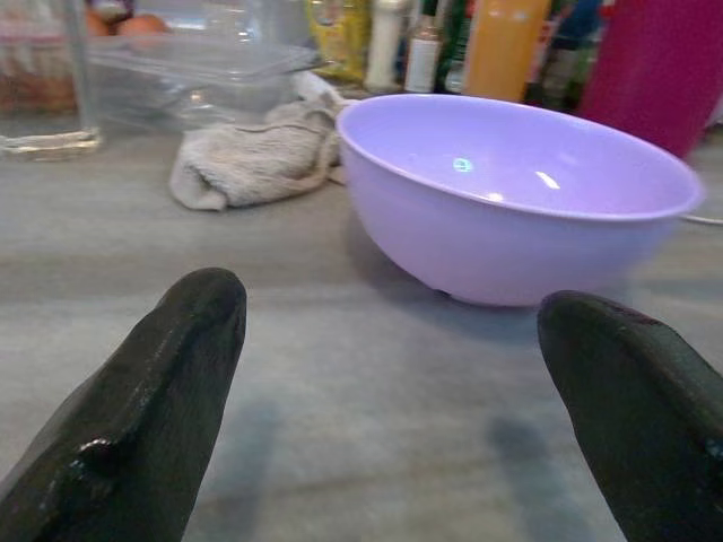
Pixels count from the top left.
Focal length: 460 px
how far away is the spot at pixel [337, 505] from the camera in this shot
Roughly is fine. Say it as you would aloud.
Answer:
eleven centimetres
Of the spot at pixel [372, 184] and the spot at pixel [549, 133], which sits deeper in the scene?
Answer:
the spot at pixel [549, 133]
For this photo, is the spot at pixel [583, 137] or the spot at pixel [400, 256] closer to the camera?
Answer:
the spot at pixel [400, 256]
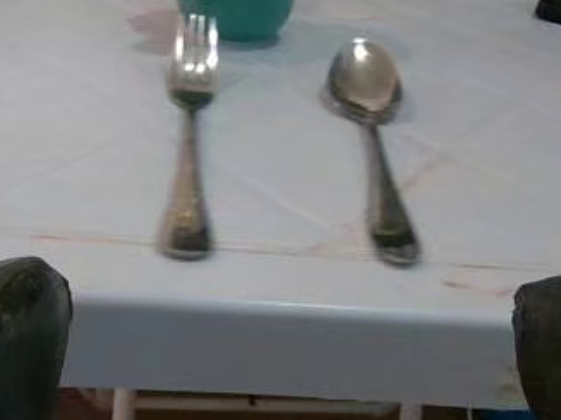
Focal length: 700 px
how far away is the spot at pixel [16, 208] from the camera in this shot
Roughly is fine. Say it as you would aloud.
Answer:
twenty-three centimetres
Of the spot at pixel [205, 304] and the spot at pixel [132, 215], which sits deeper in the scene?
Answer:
the spot at pixel [132, 215]
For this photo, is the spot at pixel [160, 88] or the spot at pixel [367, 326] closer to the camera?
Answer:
the spot at pixel [367, 326]
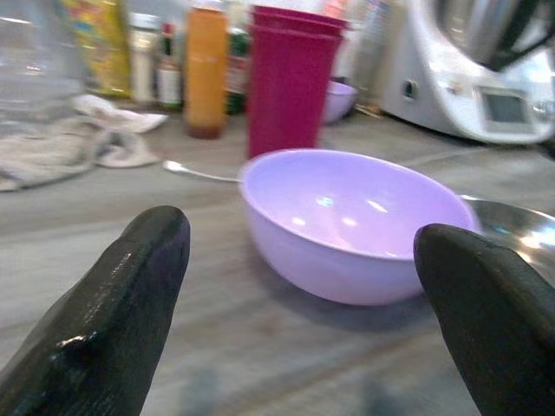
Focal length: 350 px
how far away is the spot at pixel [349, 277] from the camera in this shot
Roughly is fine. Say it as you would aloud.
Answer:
seventeen centimetres
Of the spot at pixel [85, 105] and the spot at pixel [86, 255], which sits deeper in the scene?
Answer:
the spot at pixel [85, 105]
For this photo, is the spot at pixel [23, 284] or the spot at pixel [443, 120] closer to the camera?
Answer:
the spot at pixel [23, 284]
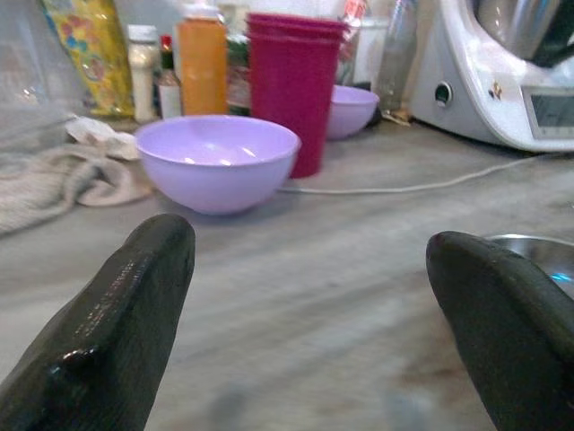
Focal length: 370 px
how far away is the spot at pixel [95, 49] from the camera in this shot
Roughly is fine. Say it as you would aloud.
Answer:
fifty centimetres
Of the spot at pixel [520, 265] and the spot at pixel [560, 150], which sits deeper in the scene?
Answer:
the spot at pixel [560, 150]
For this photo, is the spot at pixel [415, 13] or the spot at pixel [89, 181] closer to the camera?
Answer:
the spot at pixel [89, 181]
